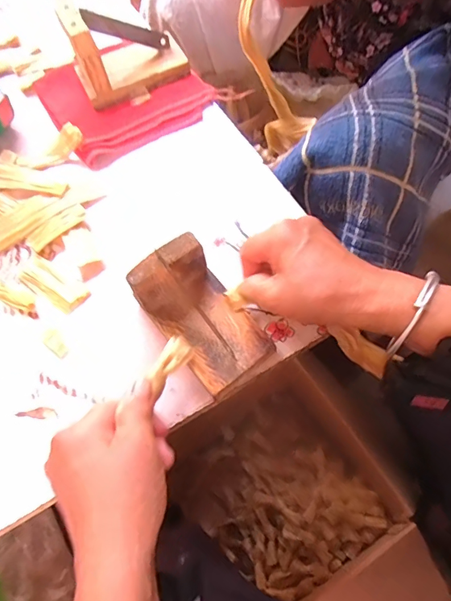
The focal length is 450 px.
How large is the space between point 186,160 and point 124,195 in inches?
2.76

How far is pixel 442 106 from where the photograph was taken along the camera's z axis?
48.6cm

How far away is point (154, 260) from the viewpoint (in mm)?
334

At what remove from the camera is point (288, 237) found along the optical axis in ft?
1.03

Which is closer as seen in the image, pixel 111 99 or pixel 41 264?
pixel 41 264

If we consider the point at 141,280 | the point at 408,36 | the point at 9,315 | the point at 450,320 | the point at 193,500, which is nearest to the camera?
the point at 450,320

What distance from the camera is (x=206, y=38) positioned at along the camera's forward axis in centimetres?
67.0

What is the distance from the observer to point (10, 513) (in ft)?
1.04

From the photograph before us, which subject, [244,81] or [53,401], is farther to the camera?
[244,81]

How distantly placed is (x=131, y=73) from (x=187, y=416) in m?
0.36

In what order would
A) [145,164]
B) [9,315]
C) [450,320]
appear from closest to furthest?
[450,320] → [9,315] → [145,164]

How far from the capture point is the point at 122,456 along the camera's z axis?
10.07 inches

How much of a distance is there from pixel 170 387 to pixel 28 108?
357 millimetres

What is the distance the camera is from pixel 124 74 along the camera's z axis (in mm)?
474

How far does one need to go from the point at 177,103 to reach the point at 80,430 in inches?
13.49

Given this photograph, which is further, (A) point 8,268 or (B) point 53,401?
(A) point 8,268

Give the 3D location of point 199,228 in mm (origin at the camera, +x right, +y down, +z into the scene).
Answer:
(-24, -66, 415)

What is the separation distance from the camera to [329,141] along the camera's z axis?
17.80 inches

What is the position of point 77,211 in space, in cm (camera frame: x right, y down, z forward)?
(-13.5, -8.2, 41.6)

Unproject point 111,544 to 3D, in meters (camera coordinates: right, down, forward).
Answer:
(-0.059, 0.126, 0.228)

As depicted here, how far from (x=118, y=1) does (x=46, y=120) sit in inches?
21.51

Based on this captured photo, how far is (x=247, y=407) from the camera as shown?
29.45 inches

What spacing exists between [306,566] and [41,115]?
0.65 meters
